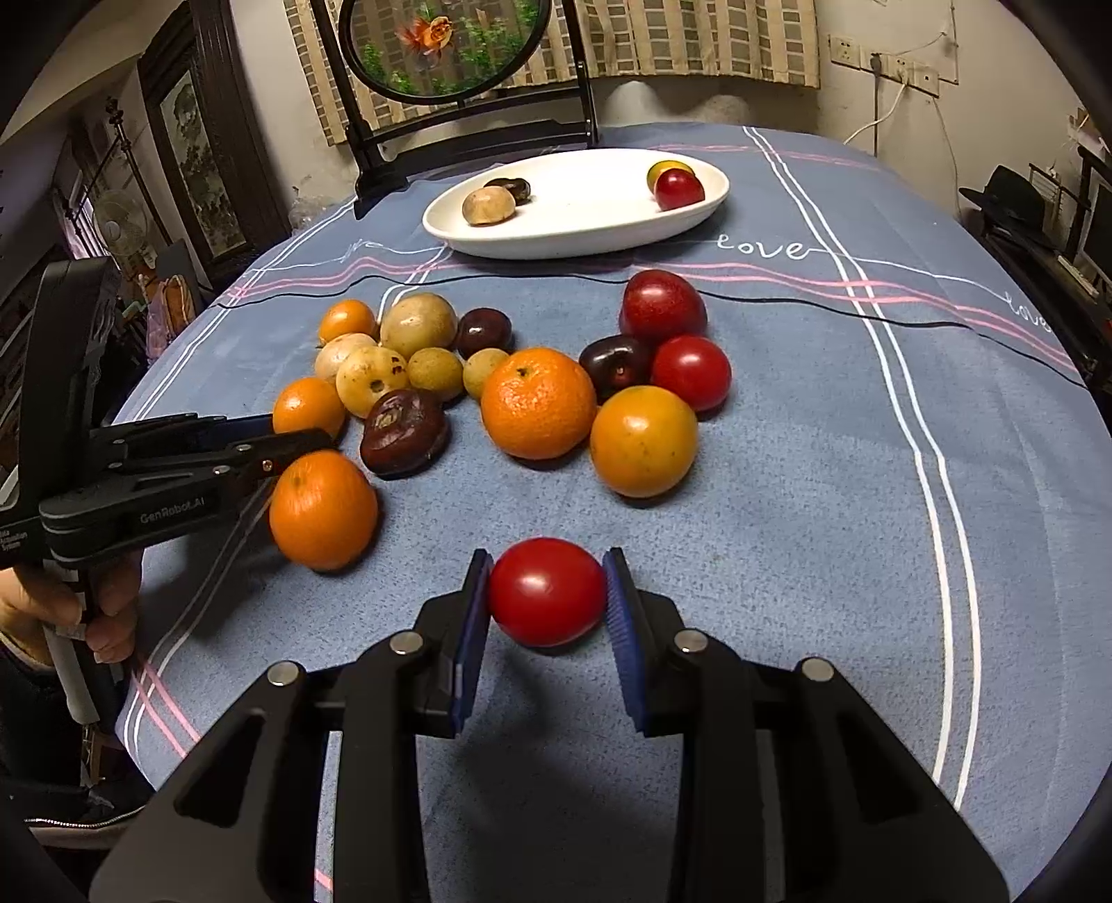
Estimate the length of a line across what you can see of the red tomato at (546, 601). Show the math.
Physical span ≈ 2.9 cm
Edges: (546, 537), (546, 647)
Span in the image = 647 - 537 = 110 px
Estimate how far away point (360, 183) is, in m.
0.493
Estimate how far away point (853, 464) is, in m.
0.138
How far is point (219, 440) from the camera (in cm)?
17.0
